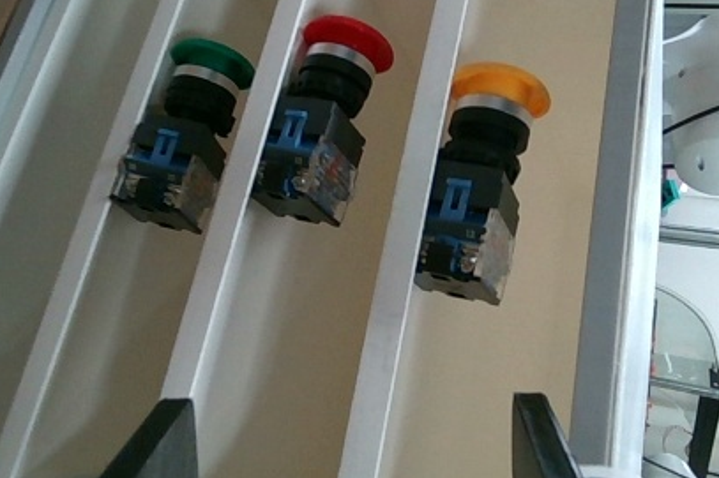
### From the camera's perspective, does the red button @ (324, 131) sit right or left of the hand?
left

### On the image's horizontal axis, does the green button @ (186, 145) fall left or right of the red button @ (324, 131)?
left

